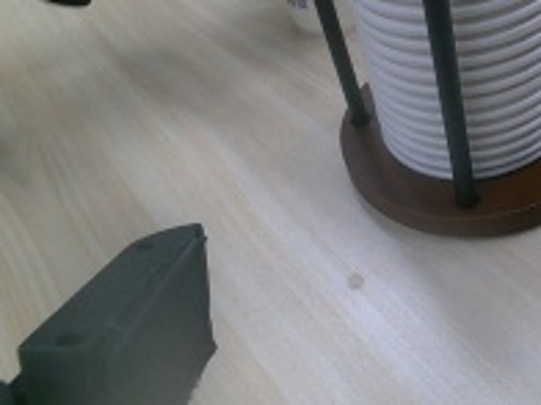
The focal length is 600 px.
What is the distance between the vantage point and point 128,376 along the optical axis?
76mm

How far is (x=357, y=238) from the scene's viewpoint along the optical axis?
221 millimetres

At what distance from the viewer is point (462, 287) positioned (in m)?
0.192

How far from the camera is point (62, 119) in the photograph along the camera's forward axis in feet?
1.117

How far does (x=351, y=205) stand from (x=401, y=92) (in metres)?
0.056

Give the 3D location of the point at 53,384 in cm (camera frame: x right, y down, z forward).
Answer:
(-2.4, 2.0, 7.1)

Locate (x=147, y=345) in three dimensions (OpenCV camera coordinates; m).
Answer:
(-0.015, 0.019, 0.081)

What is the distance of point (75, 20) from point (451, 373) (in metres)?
0.344

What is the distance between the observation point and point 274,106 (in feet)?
0.949

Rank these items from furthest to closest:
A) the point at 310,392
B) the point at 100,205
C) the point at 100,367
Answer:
the point at 100,205 > the point at 310,392 > the point at 100,367

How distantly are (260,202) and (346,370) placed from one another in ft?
0.284

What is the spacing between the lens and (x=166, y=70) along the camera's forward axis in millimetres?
341

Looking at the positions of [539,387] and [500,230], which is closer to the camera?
[539,387]

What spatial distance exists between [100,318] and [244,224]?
169mm

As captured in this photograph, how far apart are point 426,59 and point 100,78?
232mm

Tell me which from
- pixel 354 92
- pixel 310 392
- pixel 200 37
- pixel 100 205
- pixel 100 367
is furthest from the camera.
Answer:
pixel 200 37

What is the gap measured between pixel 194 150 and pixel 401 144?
110mm

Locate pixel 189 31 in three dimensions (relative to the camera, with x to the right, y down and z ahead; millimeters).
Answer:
(-45, -98, 361)

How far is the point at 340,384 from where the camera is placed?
7.31 inches

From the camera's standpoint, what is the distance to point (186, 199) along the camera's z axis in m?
0.266

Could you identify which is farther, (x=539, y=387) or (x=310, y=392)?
(x=310, y=392)

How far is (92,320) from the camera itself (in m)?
0.076

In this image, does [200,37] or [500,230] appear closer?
[500,230]
